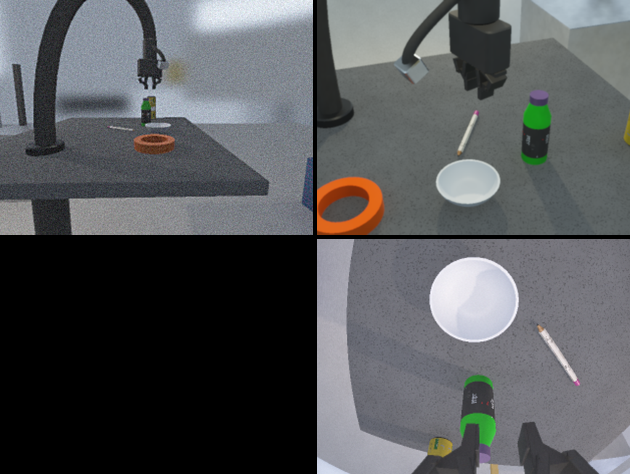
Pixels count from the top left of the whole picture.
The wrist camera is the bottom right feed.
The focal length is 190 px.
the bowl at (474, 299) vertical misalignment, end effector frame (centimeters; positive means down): -3
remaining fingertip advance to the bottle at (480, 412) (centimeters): 9
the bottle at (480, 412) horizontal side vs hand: left
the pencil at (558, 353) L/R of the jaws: right
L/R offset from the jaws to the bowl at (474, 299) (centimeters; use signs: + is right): -2
